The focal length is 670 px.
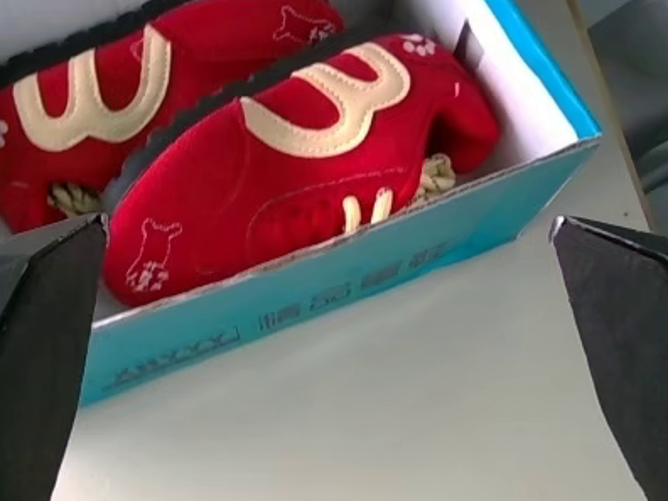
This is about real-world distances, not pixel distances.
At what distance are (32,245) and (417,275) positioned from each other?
0.197 m

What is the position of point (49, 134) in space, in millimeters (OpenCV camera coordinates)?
(-99, -40, 221)

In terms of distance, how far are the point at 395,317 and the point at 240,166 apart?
0.088 m

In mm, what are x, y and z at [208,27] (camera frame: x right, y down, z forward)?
(-45, -79, 228)

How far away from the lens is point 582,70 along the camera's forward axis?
0.294 meters

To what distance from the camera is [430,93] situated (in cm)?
22.9

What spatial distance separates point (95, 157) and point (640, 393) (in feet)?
0.632

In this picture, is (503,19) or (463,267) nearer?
(503,19)

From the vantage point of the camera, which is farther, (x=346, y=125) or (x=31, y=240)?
(x=346, y=125)

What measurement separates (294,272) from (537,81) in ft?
0.325

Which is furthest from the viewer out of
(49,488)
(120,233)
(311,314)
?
(311,314)

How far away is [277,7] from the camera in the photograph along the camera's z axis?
0.767ft

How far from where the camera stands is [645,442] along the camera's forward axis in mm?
86

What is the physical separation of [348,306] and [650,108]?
261mm

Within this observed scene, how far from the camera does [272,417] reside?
0.800 ft

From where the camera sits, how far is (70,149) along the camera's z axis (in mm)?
223

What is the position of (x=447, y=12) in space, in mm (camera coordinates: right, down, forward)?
(42, -88, 244)

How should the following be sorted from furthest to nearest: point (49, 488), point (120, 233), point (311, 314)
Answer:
1. point (311, 314)
2. point (120, 233)
3. point (49, 488)

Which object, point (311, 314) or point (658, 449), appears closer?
point (658, 449)

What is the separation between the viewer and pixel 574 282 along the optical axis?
3.92 inches

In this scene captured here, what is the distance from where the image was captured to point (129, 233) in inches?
8.05

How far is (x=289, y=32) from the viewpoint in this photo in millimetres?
237

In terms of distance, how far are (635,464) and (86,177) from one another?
0.638 ft
